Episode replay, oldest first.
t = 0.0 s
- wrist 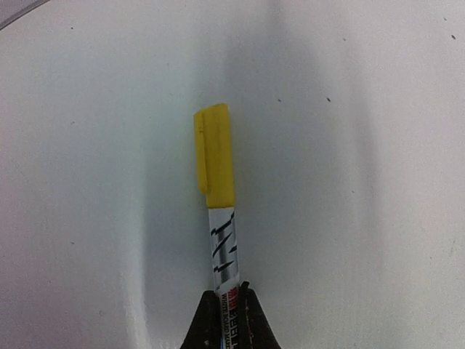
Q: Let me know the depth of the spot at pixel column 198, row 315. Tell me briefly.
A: Around 7.3 centimeters.
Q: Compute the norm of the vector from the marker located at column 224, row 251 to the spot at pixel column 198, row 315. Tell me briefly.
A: approx 2.6 centimeters
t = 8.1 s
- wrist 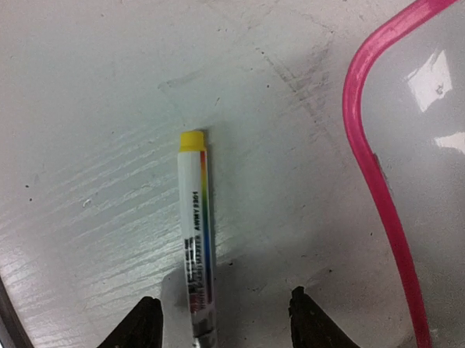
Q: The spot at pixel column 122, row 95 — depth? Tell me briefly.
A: Roughly 10.7 centimeters from the viewpoint.
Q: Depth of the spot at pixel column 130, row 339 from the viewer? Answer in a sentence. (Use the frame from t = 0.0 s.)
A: The depth is 10.1 centimeters.
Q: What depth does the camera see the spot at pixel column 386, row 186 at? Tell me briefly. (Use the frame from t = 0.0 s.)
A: 9.4 centimeters or so.
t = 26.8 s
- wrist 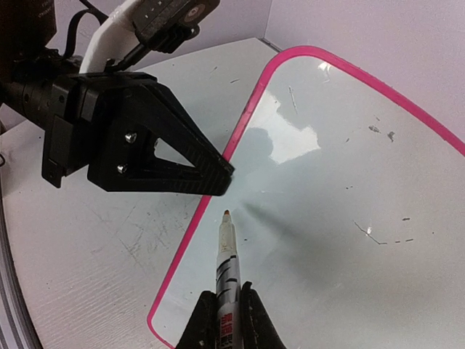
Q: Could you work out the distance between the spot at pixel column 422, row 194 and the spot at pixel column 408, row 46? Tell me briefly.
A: Looks like 44.7 centimeters.
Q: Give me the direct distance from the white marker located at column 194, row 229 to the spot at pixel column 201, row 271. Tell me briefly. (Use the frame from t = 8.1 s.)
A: Straight line: 1.6 centimeters.
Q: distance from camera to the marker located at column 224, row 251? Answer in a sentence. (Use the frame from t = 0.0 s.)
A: It's roughly 9.0 centimeters from the lens.
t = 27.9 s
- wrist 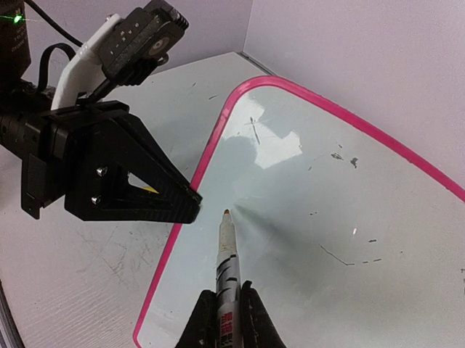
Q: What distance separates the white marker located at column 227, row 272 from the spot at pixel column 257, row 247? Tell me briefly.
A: Close to 6.1 centimeters.
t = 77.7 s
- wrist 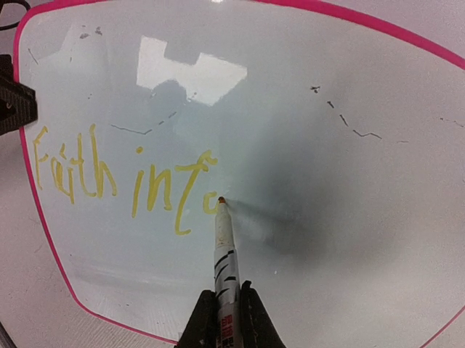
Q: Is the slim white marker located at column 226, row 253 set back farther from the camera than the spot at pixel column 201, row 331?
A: Yes
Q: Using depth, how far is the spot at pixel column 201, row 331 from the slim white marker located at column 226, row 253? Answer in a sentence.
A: My estimate is 4.1 centimeters.
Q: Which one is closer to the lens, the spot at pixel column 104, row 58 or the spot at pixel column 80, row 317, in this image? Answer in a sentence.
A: It looks like the spot at pixel column 104, row 58 is nearer.
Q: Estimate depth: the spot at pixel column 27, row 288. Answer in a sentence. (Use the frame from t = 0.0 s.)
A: The depth is 11.1 centimeters.
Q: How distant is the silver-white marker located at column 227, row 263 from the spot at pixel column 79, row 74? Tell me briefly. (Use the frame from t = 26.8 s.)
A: About 12.1 centimeters, straight-line.
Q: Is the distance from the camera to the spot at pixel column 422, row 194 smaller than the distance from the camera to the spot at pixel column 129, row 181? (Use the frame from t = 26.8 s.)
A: Yes
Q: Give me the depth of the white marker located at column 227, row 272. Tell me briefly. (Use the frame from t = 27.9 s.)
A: 9.3 centimeters from the camera.
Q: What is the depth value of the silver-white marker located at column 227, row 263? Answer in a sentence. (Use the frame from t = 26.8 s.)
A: It's roughly 9.8 centimeters from the lens.
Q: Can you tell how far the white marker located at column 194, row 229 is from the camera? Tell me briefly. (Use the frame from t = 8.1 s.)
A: Roughly 9.6 centimeters from the viewpoint.
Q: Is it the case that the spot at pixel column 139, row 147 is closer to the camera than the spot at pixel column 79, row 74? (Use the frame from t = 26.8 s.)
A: No
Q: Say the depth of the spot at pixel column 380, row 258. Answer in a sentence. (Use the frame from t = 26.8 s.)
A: The spot at pixel column 380, row 258 sits about 12.4 centimeters away.
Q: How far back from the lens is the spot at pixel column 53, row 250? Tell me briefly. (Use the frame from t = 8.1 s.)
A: 10.4 centimeters, roughly.
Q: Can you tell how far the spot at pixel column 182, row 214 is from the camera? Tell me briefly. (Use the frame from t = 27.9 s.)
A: Depth: 15.1 centimeters.
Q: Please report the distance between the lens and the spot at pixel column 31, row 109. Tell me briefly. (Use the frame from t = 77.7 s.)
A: 12.1 centimeters, roughly.
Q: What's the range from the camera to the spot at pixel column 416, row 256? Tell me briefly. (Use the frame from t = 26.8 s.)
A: Roughly 11.3 centimeters.
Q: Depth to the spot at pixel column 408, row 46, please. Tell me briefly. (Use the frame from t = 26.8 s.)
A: Depth: 36.1 centimeters.
